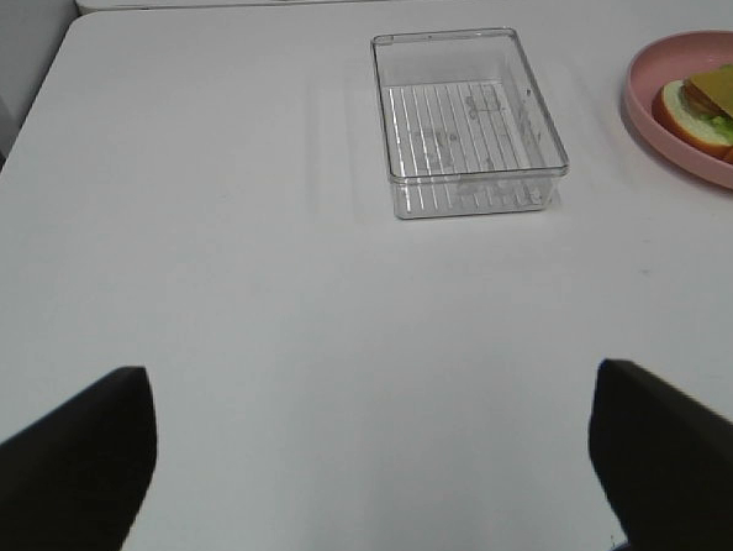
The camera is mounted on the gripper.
What's the distance from my viewpoint to the surface at x=669, y=157? Round it.
=> Along the camera's viewing axis, the surface at x=669, y=157 is 50 centimetres out.
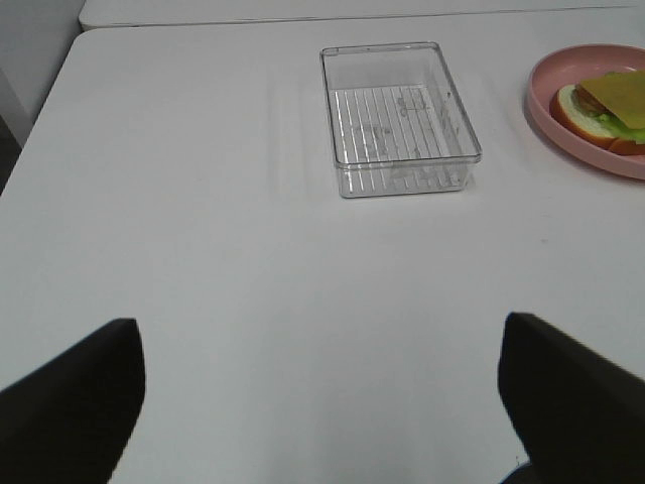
What's the distance from my viewpoint to the surface at x=592, y=356? Round it.
=> Along the camera's viewing axis, the surface at x=592, y=356 is 10 centimetres out.
